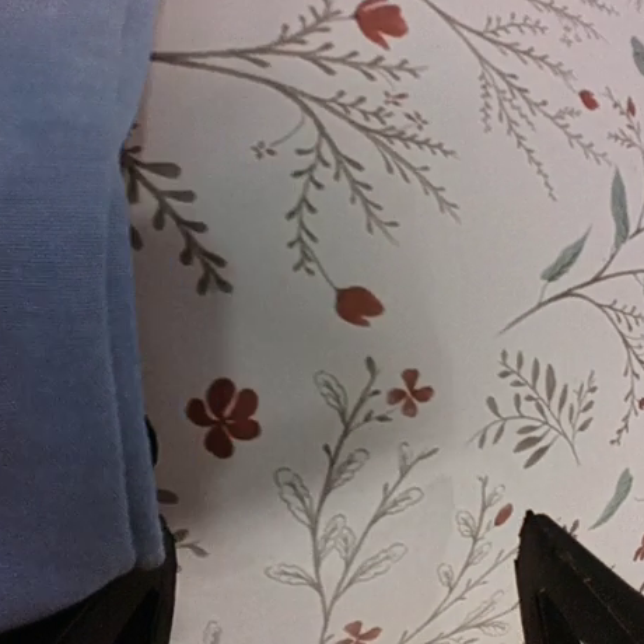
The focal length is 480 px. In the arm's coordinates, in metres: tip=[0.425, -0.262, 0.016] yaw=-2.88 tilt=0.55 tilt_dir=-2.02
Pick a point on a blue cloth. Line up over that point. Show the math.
Blue cloth: at (13, 294)
Where the gripper would land: (320, 511)
Gap right in the image ≈ -0.060 m
Gap up in the image ≈ 0.054 m
Image right, in the arm's axes = (cos(yaw), sin(yaw)) = (cos(-2.88), sin(-2.88)) = (-0.966, -0.259)
Image up, in the arm's axes = (-sin(yaw), cos(yaw)) = (0.259, -0.966)
Move = gap right × image right + gap up × image up = -0.060 × (-0.966, -0.259) + 0.054 × (0.259, -0.966) = (0.072, -0.037) m
New position = tip + move = (0.425, -0.262) + (0.072, -0.037) = (0.497, -0.299) m
Length of the move = √(0.072² + (-0.037)²) = 0.081 m
Lined up before moving (within 0.02 m)? 0.081 ≥ 0.02, so no
